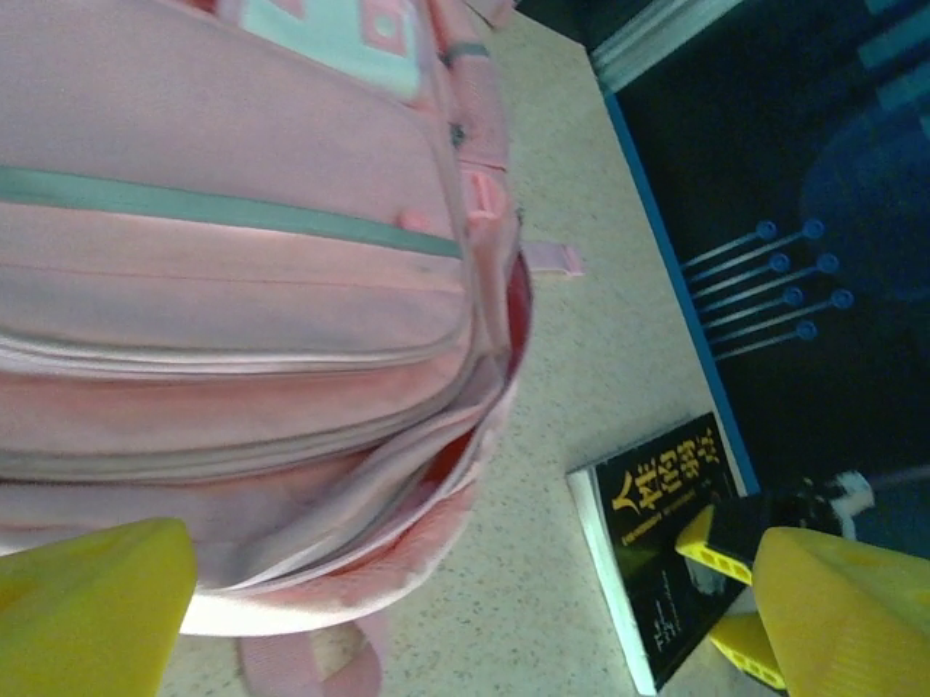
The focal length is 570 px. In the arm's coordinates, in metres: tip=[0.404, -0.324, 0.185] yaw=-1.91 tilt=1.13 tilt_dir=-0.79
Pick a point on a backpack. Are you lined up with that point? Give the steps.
Backpack: at (266, 305)
Spot straight below the gripper: (242, 586)
Error right in the image ≈ -0.008 m, after correcting for the viewing angle (in raw pixels, the point is right of the landing spot)
Error up in the image ≈ 0.088 m
Image right, in the arm's axes = (cos(yaw), sin(yaw)) = (cos(-1.91), sin(-1.91)) = (-0.333, -0.943)
Image up, in the arm's axes = (-sin(yaw), cos(yaw)) = (0.943, -0.333)
Move = error right × image right + error up × image up = -0.008 × (-0.333, -0.943) + 0.088 × (0.943, -0.333) = (0.086, -0.022) m
New position = tip + move = (0.404, -0.324) + (0.086, -0.022) = (0.490, -0.346) m
Distance to move = √(0.086² + (-0.022)²) = 0.089 m
Lined up (within 0.02 m)? 0.089 ≥ 0.02, so no
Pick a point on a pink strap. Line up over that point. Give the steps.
Pink strap: at (279, 664)
Spot straight below the gripper: (242, 586)
Error right in the image ≈ 0.049 m
Error up in the image ≈ -0.022 m
Image right, in the arm's axes = (cos(yaw), sin(yaw)) = (cos(-1.91), sin(-1.91)) = (-0.333, -0.943)
Image up, in the arm's axes = (-sin(yaw), cos(yaw)) = (0.943, -0.333)
Move = error right × image right + error up × image up = 0.049 × (-0.333, -0.943) + (-0.022) × (0.943, -0.333) = (-0.037, -0.039) m
New position = tip + move = (0.404, -0.324) + (-0.037, -0.039) = (0.367, -0.363) m
Distance to move = √((-0.037)² + (-0.039)²) = 0.054 m
Lined up before the move (within 0.02 m)? 0.054 ≥ 0.02, so no
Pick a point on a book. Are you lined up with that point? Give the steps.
Book: at (637, 497)
Spot straight below the gripper: (242, 586)
Error right in the image ≈ 0.291 m
Error up in the image ≈ 0.078 m
Image right, in the arm's axes = (cos(yaw), sin(yaw)) = (cos(-1.91), sin(-1.91)) = (-0.333, -0.943)
Image up, in the arm's axes = (-sin(yaw), cos(yaw)) = (0.943, -0.333)
Move = error right × image right + error up × image up = 0.291 × (-0.333, -0.943) + 0.078 × (0.943, -0.333) = (-0.023, -0.300) m
New position = tip + move = (0.404, -0.324) + (-0.023, -0.300) = (0.381, -0.624) m
Distance to move = √((-0.023)² + (-0.300)²) = 0.301 m
Lined up (within 0.02 m)? 0.301 ≥ 0.02, so no
